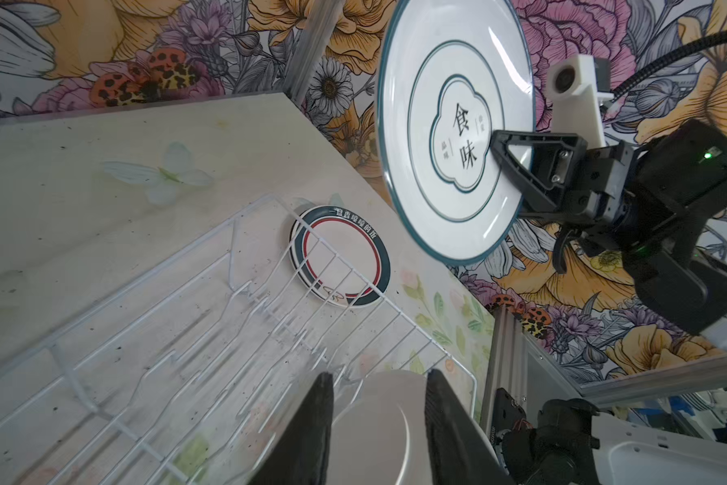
> Which border of the frame, left or right, lies furthest from the dish rack located at (153, 394)?
Right.
> Which half of the frame is the better place to drop a tool that must not touch the part of the dish rack located at (153, 394), right or left?
Right.
